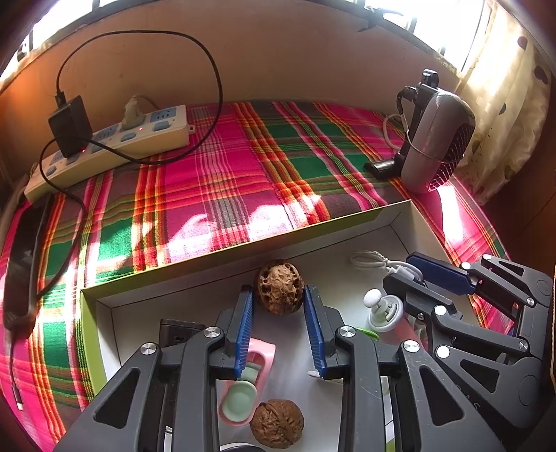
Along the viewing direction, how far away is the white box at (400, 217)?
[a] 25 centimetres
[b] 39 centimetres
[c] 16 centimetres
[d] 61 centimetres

c

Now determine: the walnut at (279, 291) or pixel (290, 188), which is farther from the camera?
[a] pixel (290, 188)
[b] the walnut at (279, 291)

a

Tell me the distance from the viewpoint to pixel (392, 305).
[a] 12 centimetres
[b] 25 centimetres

a

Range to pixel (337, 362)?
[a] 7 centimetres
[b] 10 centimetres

a

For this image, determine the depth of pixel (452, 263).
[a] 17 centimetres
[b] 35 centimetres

a

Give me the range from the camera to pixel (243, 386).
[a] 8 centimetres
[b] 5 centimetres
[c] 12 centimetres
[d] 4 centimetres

a

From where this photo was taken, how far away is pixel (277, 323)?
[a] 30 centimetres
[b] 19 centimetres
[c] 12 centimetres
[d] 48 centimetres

c

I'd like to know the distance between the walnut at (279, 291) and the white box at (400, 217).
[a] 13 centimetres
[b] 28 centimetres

a

